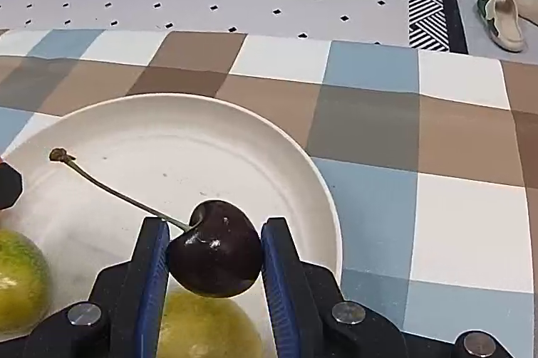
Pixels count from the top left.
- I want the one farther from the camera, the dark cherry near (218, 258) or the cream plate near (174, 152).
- the cream plate
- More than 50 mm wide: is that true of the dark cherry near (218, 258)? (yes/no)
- no
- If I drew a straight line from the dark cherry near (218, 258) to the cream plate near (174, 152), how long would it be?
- approx. 139 mm
